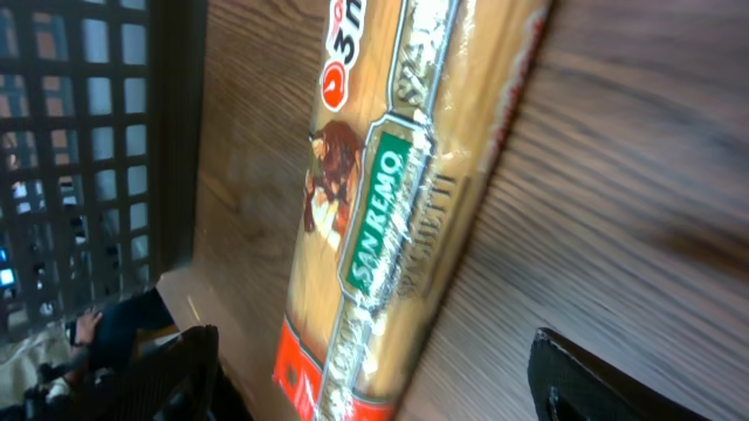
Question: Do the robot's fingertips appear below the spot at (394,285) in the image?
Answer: yes

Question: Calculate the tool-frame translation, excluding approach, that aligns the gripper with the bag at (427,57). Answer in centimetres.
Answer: 1.8 right / 6.5 up

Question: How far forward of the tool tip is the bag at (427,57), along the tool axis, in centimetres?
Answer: 5.8

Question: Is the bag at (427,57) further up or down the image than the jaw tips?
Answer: up

